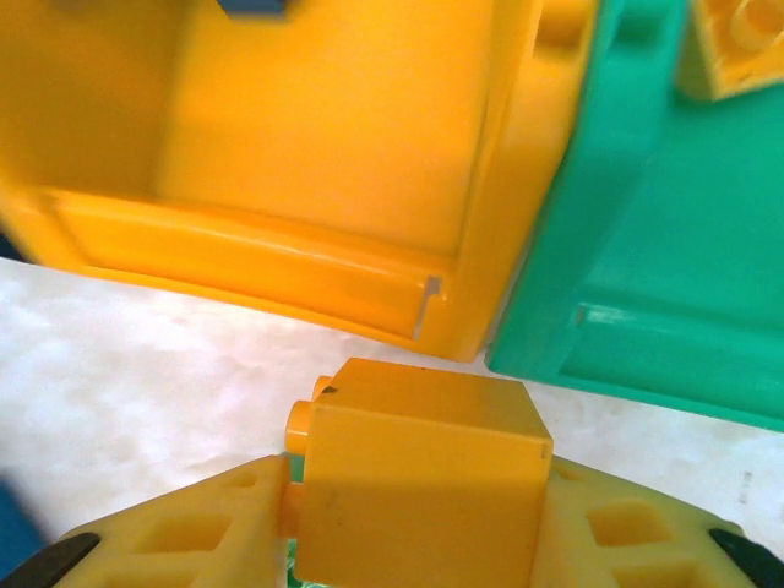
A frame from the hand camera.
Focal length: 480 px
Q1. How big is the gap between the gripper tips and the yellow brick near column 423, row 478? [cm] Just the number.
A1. 2.1

